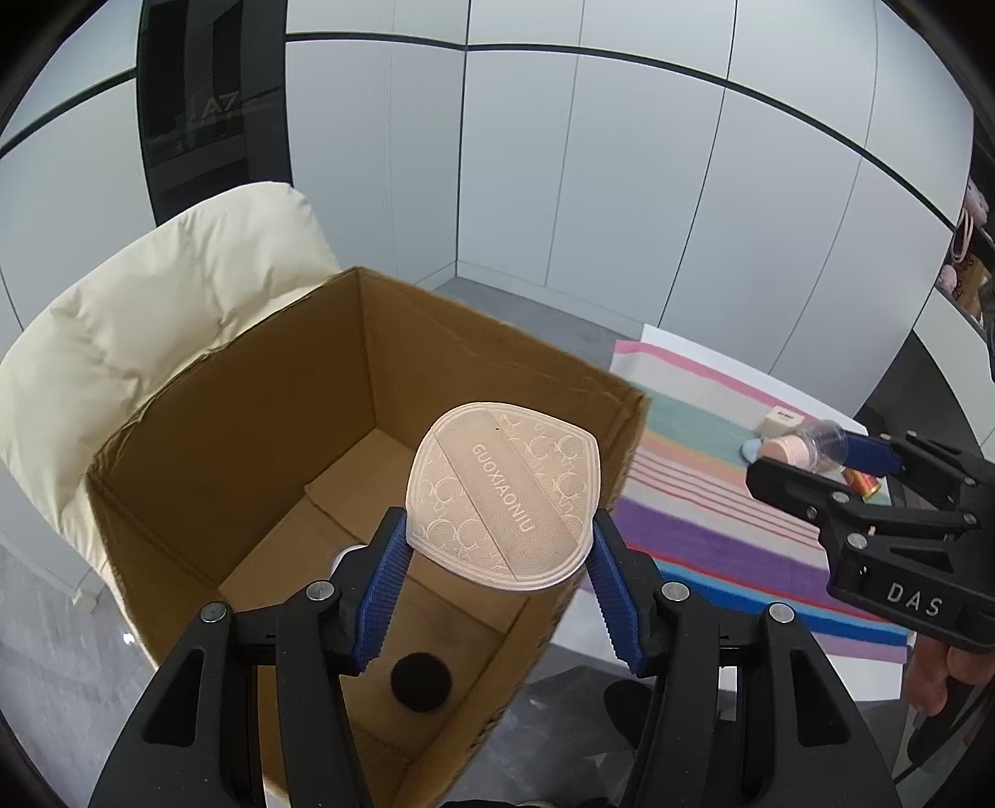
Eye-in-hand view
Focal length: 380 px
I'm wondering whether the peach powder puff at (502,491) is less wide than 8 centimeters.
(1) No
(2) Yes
(2) Yes
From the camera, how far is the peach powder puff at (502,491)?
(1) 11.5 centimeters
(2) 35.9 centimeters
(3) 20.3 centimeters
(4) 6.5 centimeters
(1) 11.5 centimeters
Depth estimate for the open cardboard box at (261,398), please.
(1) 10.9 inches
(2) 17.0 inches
(1) 10.9 inches
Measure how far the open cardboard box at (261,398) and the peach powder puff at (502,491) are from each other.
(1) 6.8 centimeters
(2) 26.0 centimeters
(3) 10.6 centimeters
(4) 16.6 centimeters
(2) 26.0 centimeters
